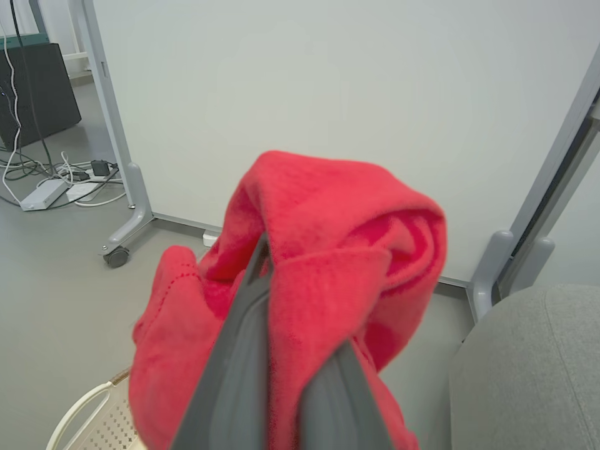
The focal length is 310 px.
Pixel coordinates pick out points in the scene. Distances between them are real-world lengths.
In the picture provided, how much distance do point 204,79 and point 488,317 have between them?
0.708m

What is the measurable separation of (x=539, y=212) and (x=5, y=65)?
2.114 metres

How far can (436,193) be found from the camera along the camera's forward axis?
0.664m

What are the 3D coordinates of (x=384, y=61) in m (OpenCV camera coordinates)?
(0.152, -0.297, 0.553)

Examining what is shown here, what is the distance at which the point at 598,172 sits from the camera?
1.822 feet

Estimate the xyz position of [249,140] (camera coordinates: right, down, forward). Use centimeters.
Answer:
(-12.1, -20.1, 71.5)

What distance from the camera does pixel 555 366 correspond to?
314mm

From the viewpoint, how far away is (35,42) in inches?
59.04

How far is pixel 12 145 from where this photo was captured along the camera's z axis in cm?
141.3

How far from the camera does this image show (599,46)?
0.460 m

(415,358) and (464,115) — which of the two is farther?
(415,358)

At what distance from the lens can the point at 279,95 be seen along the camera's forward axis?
638 millimetres

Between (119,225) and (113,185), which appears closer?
(119,225)

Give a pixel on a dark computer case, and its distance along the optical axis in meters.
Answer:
(20, 87), 1.397 meters

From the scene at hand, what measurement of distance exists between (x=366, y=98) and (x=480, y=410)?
53.4 cm

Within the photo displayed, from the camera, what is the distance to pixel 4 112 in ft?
4.384

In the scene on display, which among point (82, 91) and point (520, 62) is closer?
point (520, 62)

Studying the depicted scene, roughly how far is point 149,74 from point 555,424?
897mm
